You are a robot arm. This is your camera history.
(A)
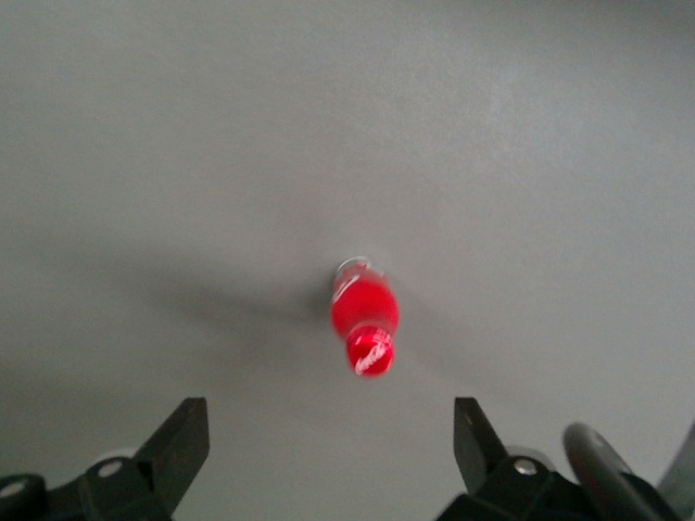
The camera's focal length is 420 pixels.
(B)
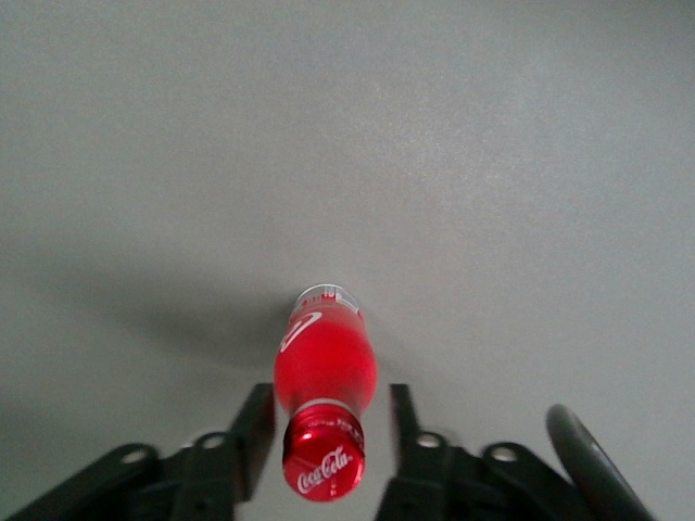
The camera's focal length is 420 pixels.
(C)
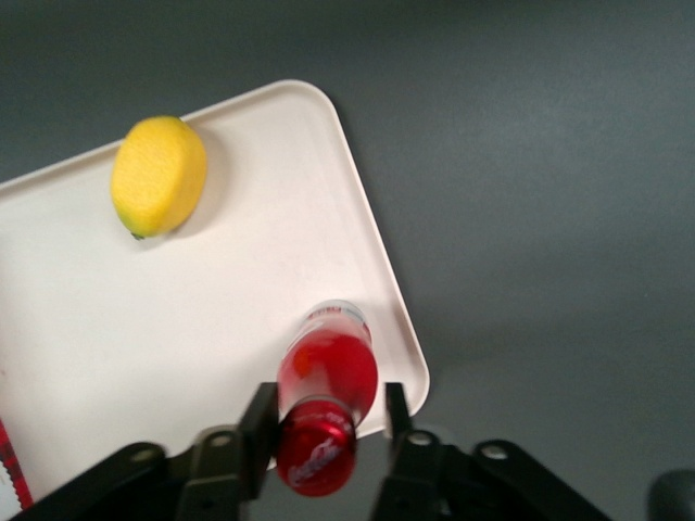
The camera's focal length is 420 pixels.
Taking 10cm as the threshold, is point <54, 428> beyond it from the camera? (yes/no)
Yes
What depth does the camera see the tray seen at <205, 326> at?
Measured from the camera, the tray seen at <205, 326> is 30.9cm away.
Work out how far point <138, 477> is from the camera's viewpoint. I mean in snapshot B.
The estimated depth of point <138, 477> from the camera is 9.7cm.
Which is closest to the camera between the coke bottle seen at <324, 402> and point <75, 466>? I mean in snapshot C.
The coke bottle seen at <324, 402> and point <75, 466> differ in depth, and the closer of them is the coke bottle seen at <324, 402>.
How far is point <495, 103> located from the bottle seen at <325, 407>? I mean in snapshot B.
The 3D distance between point <495, 103> and the bottle seen at <325, 407> comes to 25.6cm.
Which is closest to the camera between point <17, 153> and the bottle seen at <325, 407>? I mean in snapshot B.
Of point <17, 153> and the bottle seen at <325, 407>, the shallower in depth is the bottle seen at <325, 407>.
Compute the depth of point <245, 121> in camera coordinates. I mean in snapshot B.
From the lens, point <245, 121> is about 28.6cm away.
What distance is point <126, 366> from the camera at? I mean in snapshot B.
From the lens, point <126, 366> is about 30.4cm away.
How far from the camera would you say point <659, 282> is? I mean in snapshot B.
The distance from the camera to point <659, 282> is 32.3cm.
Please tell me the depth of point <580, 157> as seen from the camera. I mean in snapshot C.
In camera coordinates, point <580, 157> has a depth of 31.0cm.
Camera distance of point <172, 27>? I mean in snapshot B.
The camera is separated from point <172, 27> by 27.5cm.
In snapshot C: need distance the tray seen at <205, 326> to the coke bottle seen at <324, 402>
A string stretched from the tray seen at <205, 326> to the coke bottle seen at <324, 402> would measure 19.8cm.
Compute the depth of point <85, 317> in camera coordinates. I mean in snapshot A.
The picture puts point <85, 317> at a depth of 40.5cm.
